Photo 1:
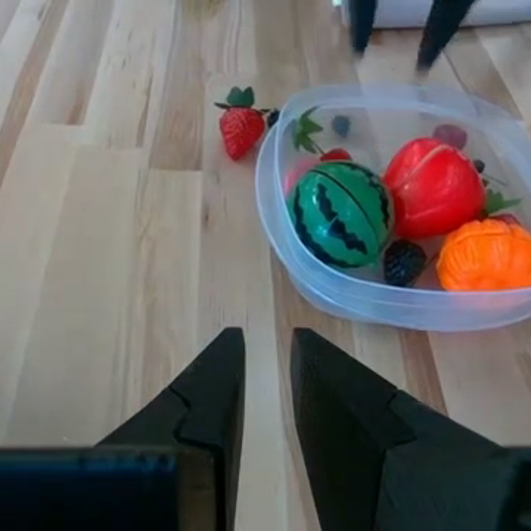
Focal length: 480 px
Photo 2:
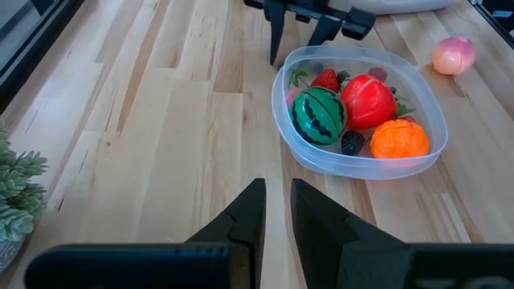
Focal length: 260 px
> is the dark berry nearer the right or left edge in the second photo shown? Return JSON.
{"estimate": "right"}
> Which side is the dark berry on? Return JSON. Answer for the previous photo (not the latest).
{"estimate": "right"}
